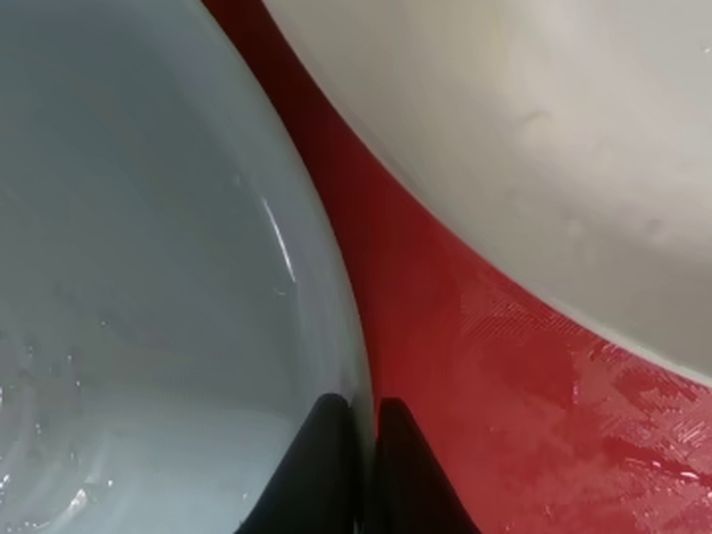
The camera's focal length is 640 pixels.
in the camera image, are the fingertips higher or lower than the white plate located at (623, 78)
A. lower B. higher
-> A
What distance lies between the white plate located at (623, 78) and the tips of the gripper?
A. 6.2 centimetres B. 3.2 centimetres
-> A
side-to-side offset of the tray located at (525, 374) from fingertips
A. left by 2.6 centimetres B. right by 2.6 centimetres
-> B
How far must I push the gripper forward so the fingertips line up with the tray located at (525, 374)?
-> 0.8 centimetres.
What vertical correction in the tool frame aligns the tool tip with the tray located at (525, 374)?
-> Up by 0.4 centimetres.
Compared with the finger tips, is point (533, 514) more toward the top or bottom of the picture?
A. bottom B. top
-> A
